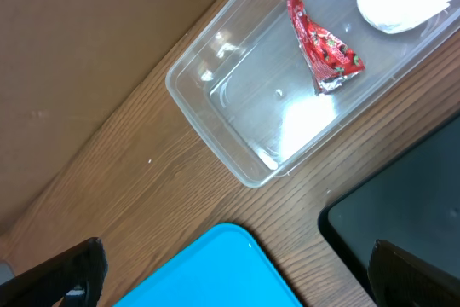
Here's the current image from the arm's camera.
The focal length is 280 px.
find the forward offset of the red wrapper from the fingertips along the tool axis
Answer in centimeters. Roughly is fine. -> About 29 centimeters
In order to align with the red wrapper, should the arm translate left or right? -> Right
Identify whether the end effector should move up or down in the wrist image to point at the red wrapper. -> Up
